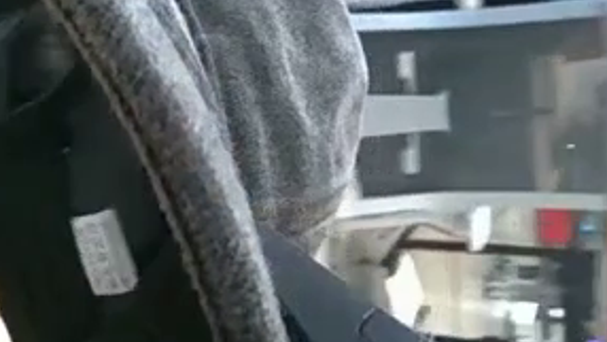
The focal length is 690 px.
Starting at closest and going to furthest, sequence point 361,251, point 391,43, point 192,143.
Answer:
point 192,143 → point 391,43 → point 361,251

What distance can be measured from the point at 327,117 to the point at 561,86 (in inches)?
63.85

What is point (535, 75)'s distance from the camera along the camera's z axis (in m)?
1.67

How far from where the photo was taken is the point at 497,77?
169.1 centimetres

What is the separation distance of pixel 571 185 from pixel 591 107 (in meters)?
0.18

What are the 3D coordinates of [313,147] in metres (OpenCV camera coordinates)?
(0.001, -0.005, 0.141)

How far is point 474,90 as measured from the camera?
1704mm

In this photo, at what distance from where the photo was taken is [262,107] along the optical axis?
13.2 cm

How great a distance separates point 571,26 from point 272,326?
1701 millimetres

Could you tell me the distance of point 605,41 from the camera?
1612 mm

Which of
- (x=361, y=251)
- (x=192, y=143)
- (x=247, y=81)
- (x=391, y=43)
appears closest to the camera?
(x=192, y=143)

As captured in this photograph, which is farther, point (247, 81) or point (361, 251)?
point (361, 251)

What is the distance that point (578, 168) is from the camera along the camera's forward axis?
1.68 metres

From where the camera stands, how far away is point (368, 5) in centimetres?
183.5

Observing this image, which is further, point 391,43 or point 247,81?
point 391,43

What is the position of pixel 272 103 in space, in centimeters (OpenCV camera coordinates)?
(-0.6, -1.3, 13.4)

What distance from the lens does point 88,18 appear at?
65 millimetres

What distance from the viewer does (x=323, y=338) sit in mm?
71

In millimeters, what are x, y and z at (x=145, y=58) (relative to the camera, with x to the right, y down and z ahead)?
(-16, -11, 66)

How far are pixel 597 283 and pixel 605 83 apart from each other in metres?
2.08

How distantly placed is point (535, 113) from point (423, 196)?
1.025 ft

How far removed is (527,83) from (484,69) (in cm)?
9.6
